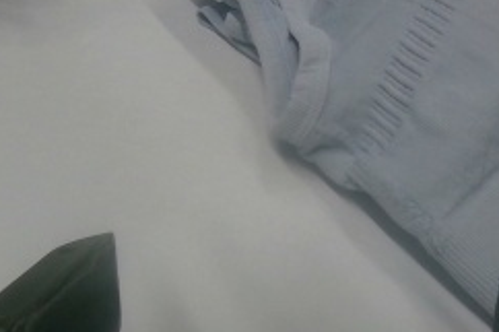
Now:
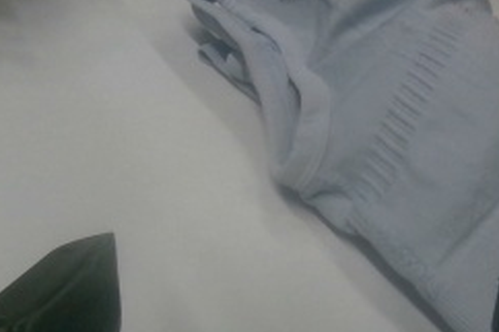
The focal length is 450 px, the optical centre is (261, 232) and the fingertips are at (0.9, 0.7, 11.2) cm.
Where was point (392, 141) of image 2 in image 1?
[397, 89]
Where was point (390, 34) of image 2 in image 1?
out of view
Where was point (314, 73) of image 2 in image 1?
[316, 27]
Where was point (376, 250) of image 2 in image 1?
[378, 204]
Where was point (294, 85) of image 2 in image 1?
[294, 38]
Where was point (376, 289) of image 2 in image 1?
[377, 246]
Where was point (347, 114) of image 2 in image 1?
[349, 63]
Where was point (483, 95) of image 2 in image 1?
[497, 38]
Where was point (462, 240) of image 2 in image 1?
[473, 191]
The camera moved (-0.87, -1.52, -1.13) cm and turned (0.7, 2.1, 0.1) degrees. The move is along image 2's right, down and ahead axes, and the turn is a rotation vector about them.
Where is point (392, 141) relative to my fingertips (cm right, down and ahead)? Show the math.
Match in image 1: (397, 89)
Lens distortion: small
Corrected for the turn = (397, 89) rotated by (-0.7, -2.1, -0.1) degrees = (378, 96)
Parallax in y = 96 - 141 = -45 px
Pixels from centre = 96 - 232 = -136 px
Depth = (focal length * move down - pixels from centre * move ahead) / parallax = (450 * (-1.52) - (-136) * (-1.13)) / (-45) = (-684 - 153.68) / (-45) = -837.68 / (-45) = 18.6 cm
Right of the camera = (x - centre x) * depth / focal length = (392 - 261) * 18.6 / 450 = 5.4 cm
Down from the camera = (y - centre y) * depth / focal length = (141 - 232) * 18.6 / 450 = -3.8 cm
From the fingertips = (right, down, depth) - fingertips = (5.4, -3.8, 18.6) - (0.9, 0.7, 11.2) = (4.5, -4.5, 7.4) cm
Between the fingers? no
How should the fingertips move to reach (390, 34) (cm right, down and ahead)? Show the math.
Match in image 1: out of view, so can't triangulate
Depth ~ 21.3 cm
Right of the camera ~ 6.2 cm
Down from the camera ~ -9.5 cm
From the fingertips = (right, down, depth) - fingertips = (6.2, -9.5, 21.3) - (0.9, 0.7, 11.2) = (5.3, -10.2, 10.1) cm
Between the fingers? no
